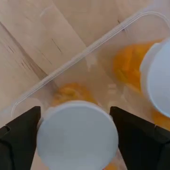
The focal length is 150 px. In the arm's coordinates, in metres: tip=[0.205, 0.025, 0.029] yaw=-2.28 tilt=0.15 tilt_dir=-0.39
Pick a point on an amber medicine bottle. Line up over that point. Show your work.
Amber medicine bottle: pixel (78, 142)
Where the gripper would land: (77, 112)
Error right in the picture ~ -0.001 m
Error up in the picture ~ -0.008 m
Picture right, in the arm's axes = (cos(yaw), sin(yaw)) = (cos(-2.28), sin(-2.28)) = (-0.651, -0.759)
Picture up, in the arm's axes = (-sin(yaw), cos(yaw)) = (0.759, -0.651)
Move = error right * picture right + error up * picture up = -0.001 * (-0.651, -0.759) + (-0.008) * (0.759, -0.651) = (-0.005, 0.006) m
Target = tip + move = (0.205, 0.025) + (-0.005, 0.006) = (0.200, 0.031) m
Length of the move = sqrt((-0.005)**2 + 0.006**2) = 0.008 m
Lined up to begin with (within 0.02 m)? 0.008 < 0.02, so yes
